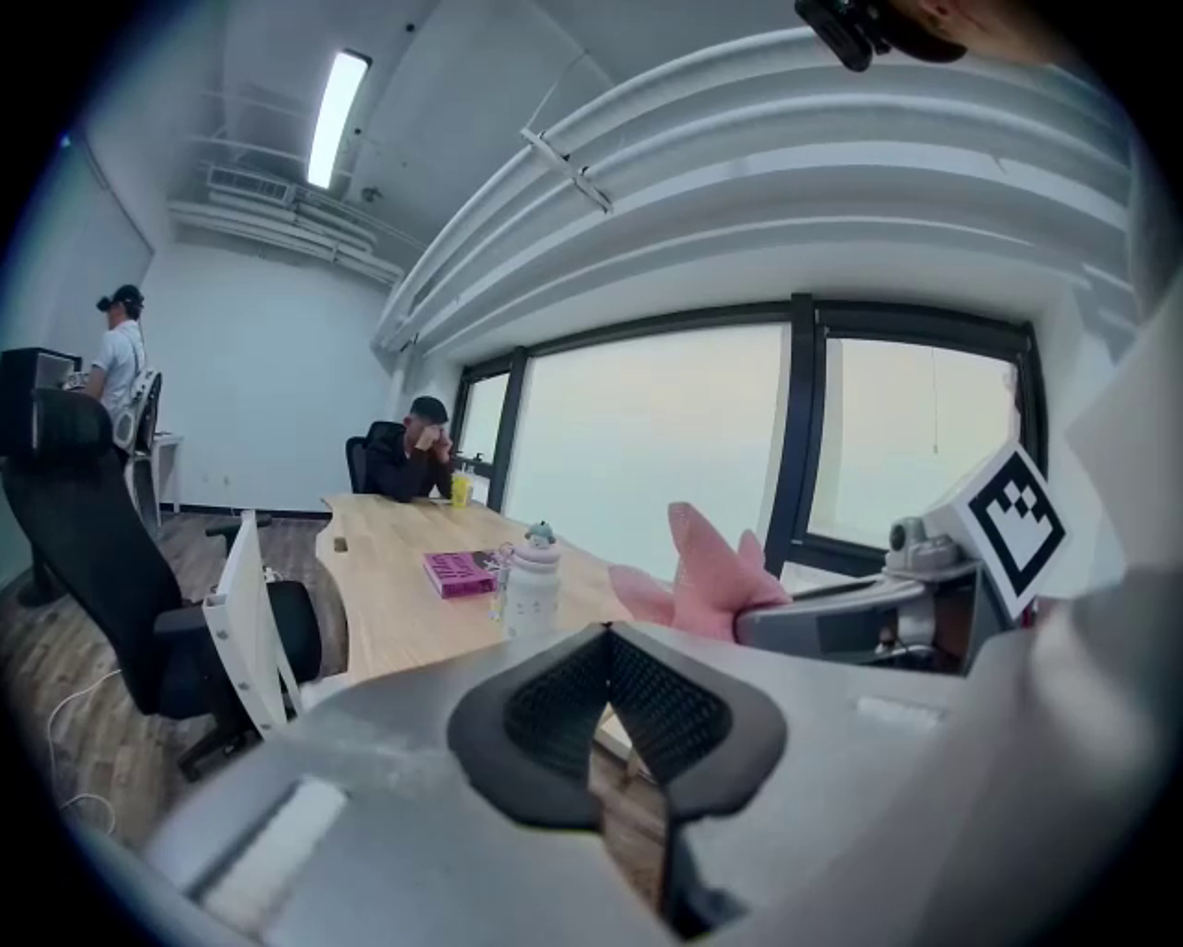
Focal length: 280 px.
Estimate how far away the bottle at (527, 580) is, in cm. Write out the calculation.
True span ~ 7.0 cm
Edges: (506, 578), (558, 583)
Span in pixels = sqrt((558 - 506)**2 + (583 - 578)**2) = 52 px
Depth = focal length * true span / span in pixels = 280 * 7.0 / 52 = 37.7 cm
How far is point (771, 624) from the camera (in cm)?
12.5
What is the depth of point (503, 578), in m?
0.368
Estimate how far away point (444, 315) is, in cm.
187.8
